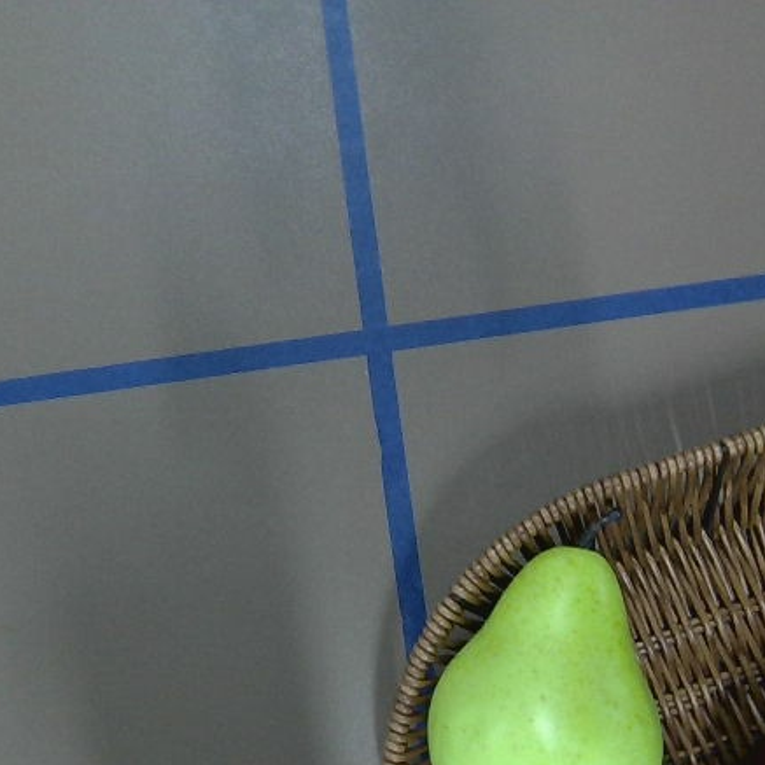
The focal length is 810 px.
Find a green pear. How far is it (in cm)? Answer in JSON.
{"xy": [543, 715], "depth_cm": 23.5}
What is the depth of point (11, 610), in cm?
31.3
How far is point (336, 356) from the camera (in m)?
0.315
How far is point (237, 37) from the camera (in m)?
0.320
